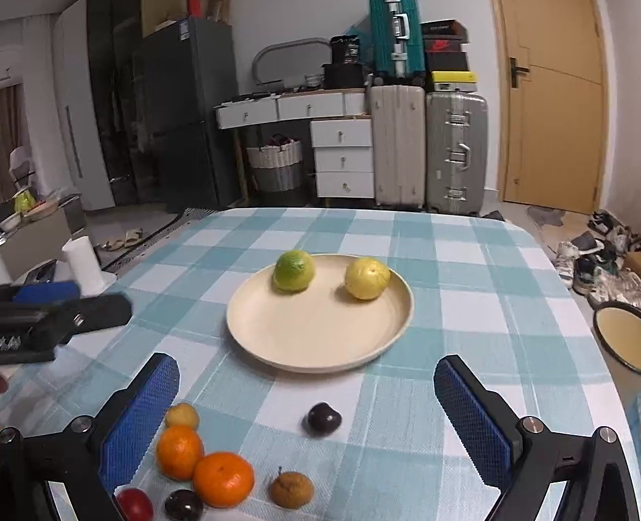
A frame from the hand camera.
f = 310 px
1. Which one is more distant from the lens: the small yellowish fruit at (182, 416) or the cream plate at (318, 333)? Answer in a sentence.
Of the small yellowish fruit at (182, 416) and the cream plate at (318, 333), the one with the larger depth is the cream plate.
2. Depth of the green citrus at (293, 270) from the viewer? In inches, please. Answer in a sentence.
The green citrus at (293, 270) is at a depth of 15.0 in.
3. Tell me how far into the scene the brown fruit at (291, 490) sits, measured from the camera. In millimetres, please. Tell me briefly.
The depth of the brown fruit at (291, 490) is 162 mm.
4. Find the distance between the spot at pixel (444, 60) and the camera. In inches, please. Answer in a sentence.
Relative to the camera, the spot at pixel (444, 60) sits at a depth of 59.9 in.
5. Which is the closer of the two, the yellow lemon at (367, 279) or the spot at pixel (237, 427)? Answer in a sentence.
Between the yellow lemon at (367, 279) and the spot at pixel (237, 427), the one closer to the camera is the spot at pixel (237, 427).
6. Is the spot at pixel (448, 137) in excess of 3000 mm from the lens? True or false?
False
